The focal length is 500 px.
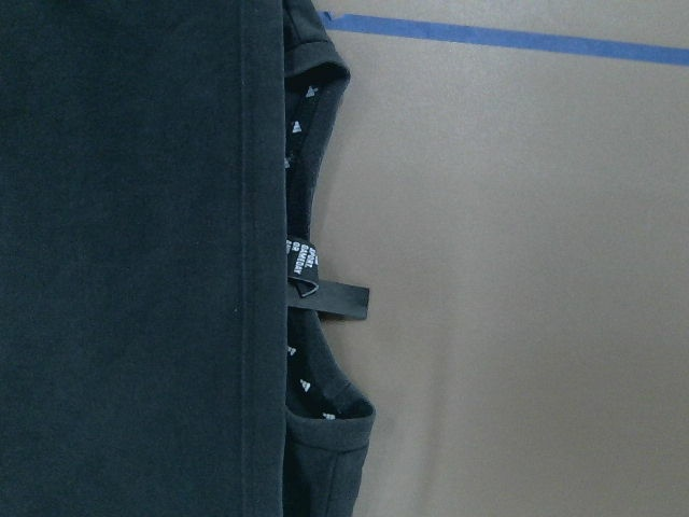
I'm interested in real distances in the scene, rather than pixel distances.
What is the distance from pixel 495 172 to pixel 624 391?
0.435ft

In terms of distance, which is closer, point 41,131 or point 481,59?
point 41,131

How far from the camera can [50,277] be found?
0.804 ft

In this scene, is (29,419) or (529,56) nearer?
(29,419)

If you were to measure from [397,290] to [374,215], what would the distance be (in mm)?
41

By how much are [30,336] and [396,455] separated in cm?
18.9

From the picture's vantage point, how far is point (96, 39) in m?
0.257

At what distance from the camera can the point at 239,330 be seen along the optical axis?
0.794 ft

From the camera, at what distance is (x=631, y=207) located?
0.881 feet

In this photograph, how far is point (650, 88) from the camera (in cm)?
27.5

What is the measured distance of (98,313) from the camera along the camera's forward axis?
244mm

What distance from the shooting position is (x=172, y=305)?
244 mm

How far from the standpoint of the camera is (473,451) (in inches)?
9.93

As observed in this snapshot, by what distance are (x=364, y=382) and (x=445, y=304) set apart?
58 millimetres

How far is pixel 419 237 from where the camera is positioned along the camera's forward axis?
0.262 meters

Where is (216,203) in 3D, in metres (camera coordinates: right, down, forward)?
(-0.065, -0.027, 0.250)

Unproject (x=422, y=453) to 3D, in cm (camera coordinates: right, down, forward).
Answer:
(3.9, 9.9, 25.1)

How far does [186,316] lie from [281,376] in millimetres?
55

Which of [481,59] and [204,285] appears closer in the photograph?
[204,285]

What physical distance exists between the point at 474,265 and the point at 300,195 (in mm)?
98

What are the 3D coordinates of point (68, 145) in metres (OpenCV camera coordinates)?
(-0.140, -0.056, 0.251)
